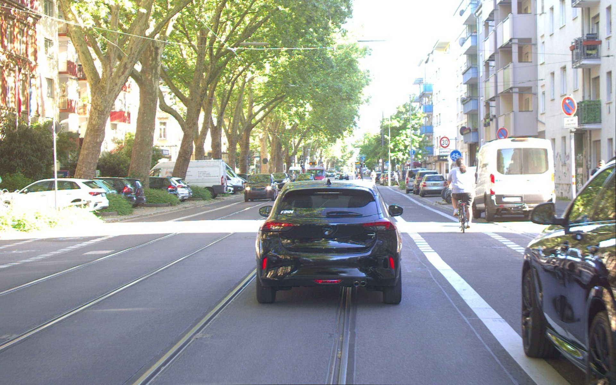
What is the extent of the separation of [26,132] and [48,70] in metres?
15.4

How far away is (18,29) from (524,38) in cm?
3089

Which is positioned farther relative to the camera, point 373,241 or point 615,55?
point 615,55

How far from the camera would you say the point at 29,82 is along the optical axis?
203 feet

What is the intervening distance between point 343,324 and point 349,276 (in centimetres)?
83

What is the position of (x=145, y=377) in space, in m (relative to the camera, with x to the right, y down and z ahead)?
(-1.24, 1.44, 8.47)

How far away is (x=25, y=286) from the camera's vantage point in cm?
1536

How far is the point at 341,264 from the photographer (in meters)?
11.9

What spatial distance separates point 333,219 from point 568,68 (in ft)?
150

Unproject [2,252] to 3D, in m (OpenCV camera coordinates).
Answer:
(-6.41, 1.34, 23.18)

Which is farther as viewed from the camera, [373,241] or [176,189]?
[176,189]

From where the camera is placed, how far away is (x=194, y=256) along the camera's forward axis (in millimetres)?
20243

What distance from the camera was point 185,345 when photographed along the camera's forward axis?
9910 mm

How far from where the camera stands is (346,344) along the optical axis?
10088 millimetres

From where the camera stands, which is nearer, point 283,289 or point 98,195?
point 283,289

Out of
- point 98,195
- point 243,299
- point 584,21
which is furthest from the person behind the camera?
point 584,21

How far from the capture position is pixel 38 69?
71510mm

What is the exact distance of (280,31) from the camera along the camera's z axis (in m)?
68.6

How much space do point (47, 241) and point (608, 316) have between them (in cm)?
2135

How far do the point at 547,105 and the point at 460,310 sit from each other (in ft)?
171

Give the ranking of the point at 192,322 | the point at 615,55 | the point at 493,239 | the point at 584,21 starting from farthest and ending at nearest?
the point at 584,21
the point at 615,55
the point at 493,239
the point at 192,322

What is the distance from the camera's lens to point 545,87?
63020 mm

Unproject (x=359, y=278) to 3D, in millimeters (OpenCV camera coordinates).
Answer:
(576, 970, 11904)
